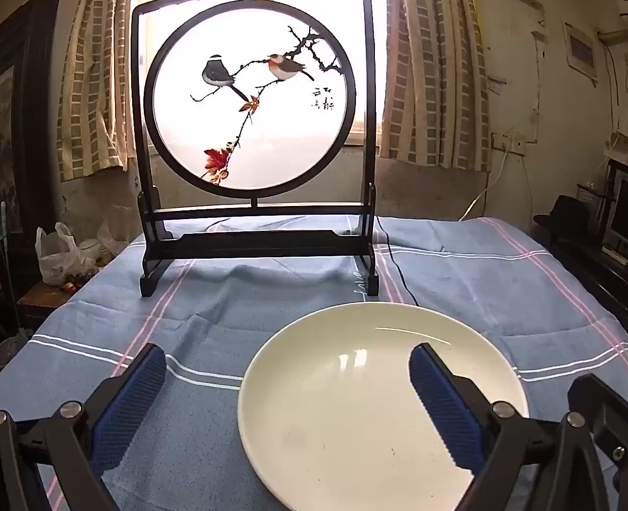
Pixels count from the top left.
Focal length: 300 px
closest to lens, the spot at <421, 482> or the spot at <325, 56>:
the spot at <421, 482>
the spot at <382, 161> observed depth:
1089 millimetres
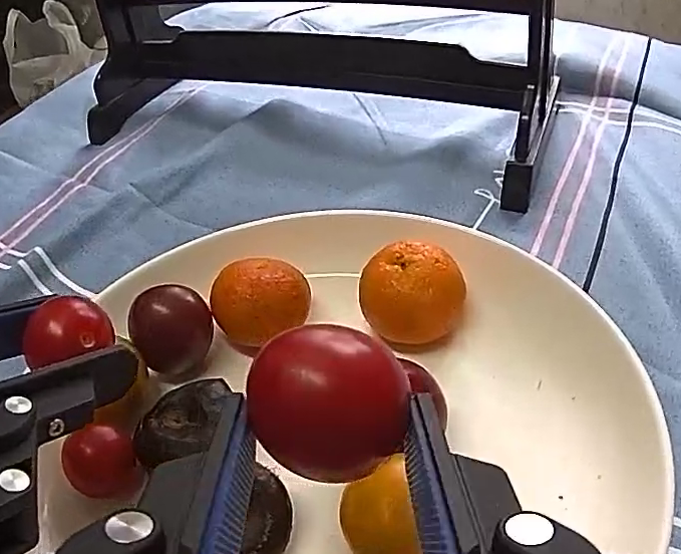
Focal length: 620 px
closest to lens, the spot at <344, 458> or the spot at <174, 527>:
the spot at <174, 527>
the spot at <86, 380> observed depth:
159 millimetres
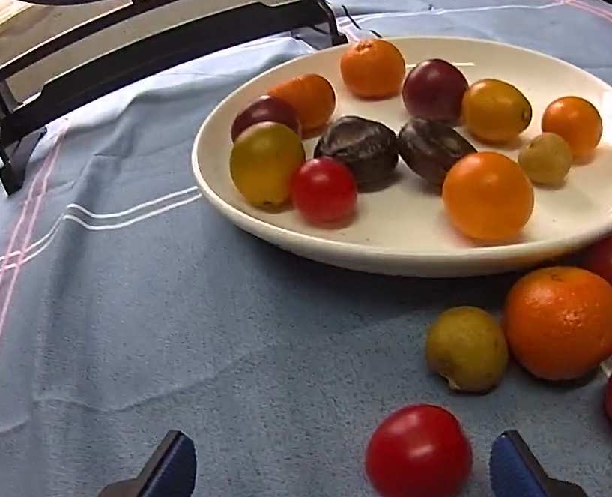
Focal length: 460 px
closest to lens, the spot at <82, 37> or the spot at <282, 280>:
the spot at <282, 280>
the spot at <249, 333> observed depth:
180 millimetres
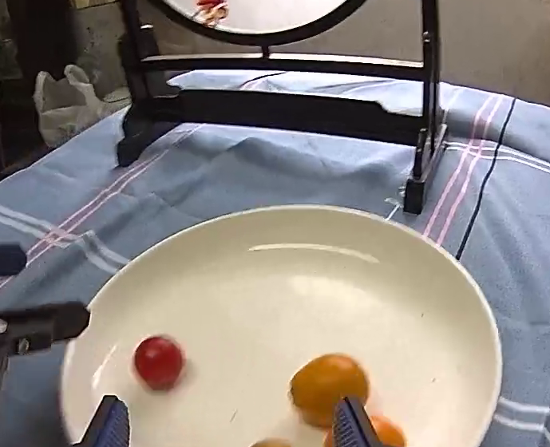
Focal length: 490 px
closest to lens, the spot at <81, 88> or the spot at <49, 24>:
the spot at <81, 88>
the spot at <124, 194> observed depth:
494 millimetres
